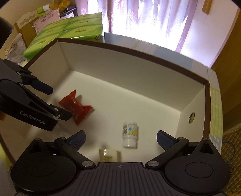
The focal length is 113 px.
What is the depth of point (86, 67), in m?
0.265
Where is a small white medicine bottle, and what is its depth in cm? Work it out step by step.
Position in the image: (130, 135)
Edges: (129, 148), (130, 122)
Apparent size = sqrt((130 - 129)^2 + (148 - 122)^2) = 26 px
True size ≈ 4.7 cm
Depth = focal length * true size / apparent size = 113 * 4.7 / 26 = 20.4 cm
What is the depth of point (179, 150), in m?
0.069
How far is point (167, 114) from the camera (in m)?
0.243
